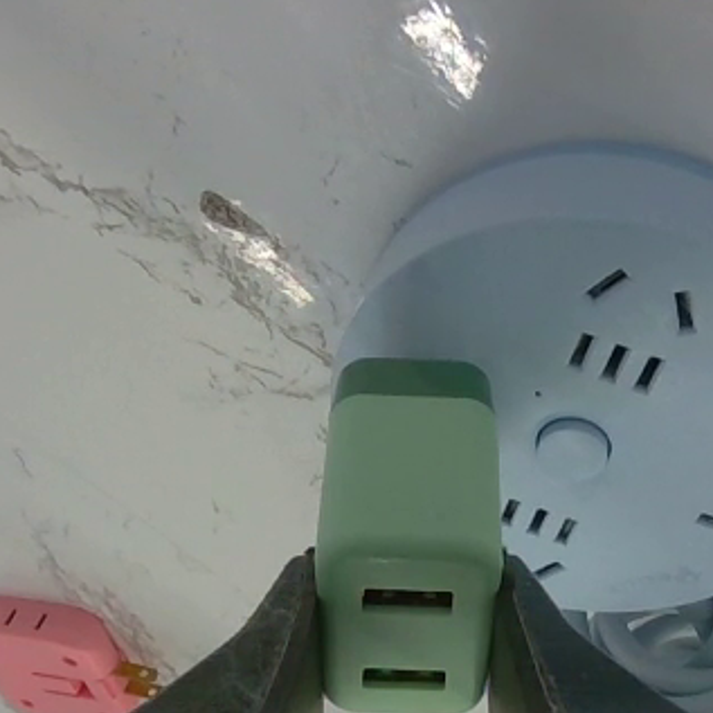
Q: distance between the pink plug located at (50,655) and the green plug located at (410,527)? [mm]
247 millimetres

